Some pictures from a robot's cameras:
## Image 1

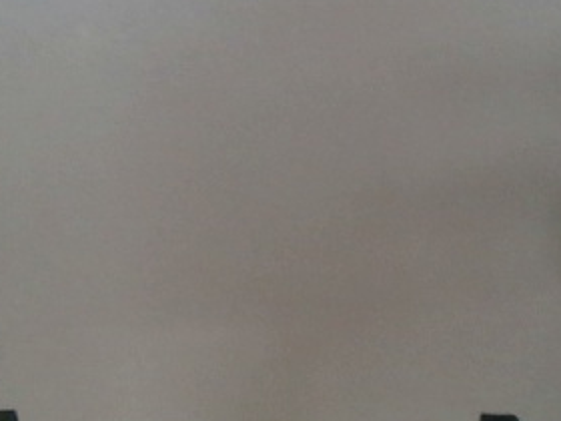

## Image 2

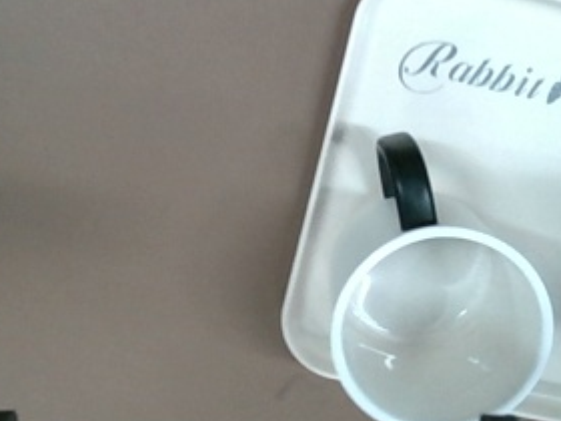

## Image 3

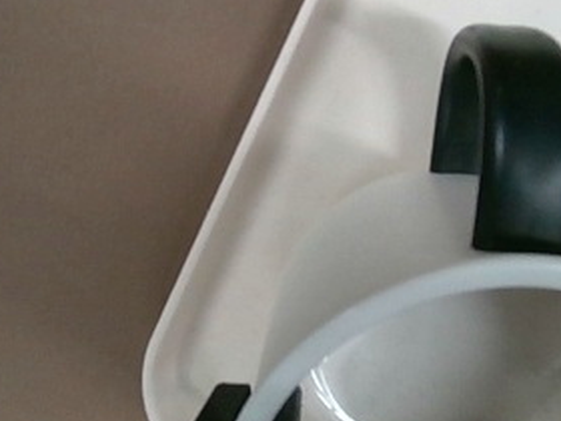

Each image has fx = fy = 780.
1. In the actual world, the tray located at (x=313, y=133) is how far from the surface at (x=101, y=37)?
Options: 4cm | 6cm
6cm
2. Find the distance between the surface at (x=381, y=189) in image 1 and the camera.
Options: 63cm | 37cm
63cm
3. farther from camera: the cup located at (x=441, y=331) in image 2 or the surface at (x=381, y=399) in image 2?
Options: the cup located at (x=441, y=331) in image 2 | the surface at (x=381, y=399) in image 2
the cup located at (x=441, y=331) in image 2
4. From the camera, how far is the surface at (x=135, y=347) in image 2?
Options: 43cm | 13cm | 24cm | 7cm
43cm
